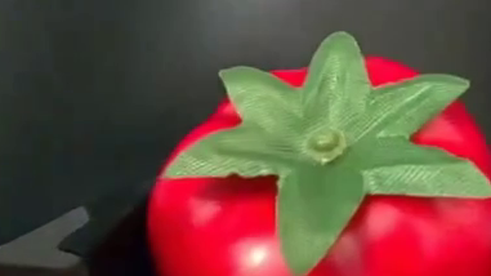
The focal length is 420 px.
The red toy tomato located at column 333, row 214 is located 48 mm from the end effector's fingertips.
